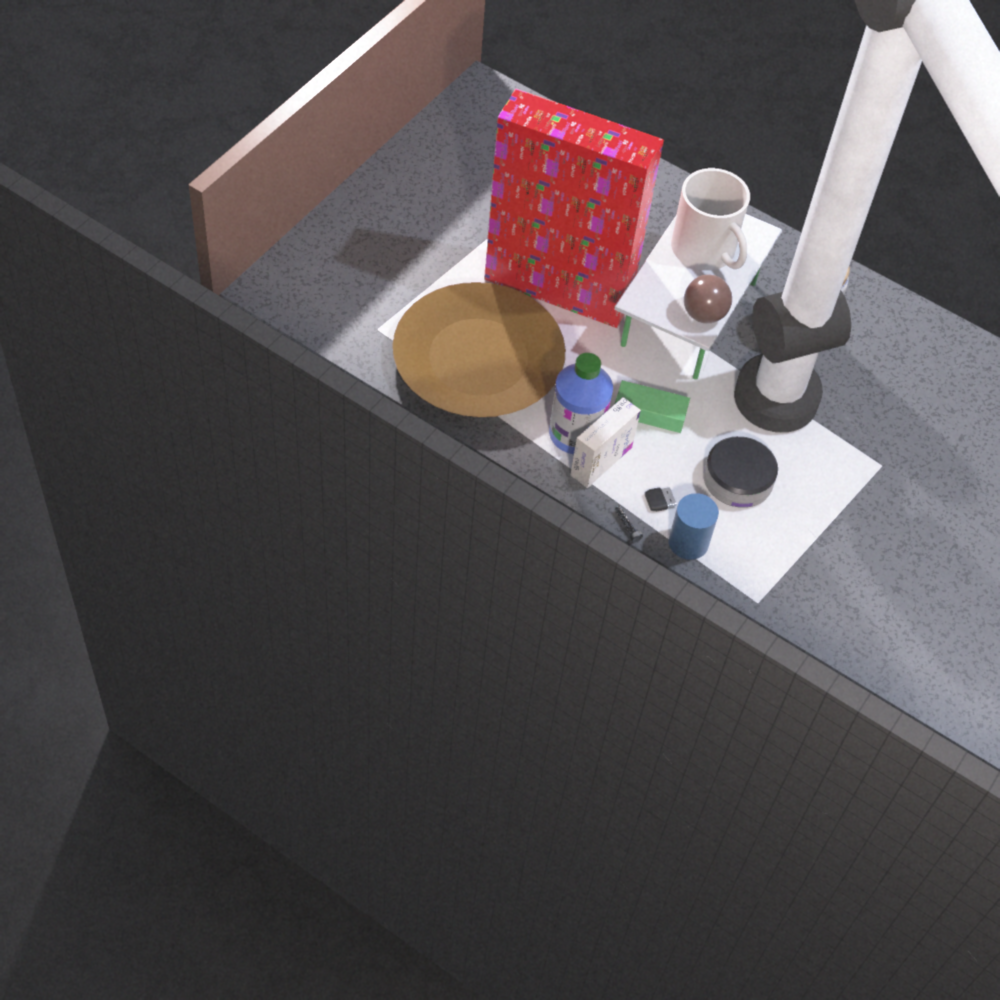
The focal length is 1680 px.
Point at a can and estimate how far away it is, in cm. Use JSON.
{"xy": [740, 471], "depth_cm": 198.0}
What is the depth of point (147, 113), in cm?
333.9
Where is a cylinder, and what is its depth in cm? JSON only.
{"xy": [693, 526], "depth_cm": 189.4}
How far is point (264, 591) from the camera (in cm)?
185.3
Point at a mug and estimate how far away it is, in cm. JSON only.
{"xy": [708, 232], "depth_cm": 202.7}
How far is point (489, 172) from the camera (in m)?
2.279
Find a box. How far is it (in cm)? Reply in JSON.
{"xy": [568, 205], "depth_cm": 200.2}
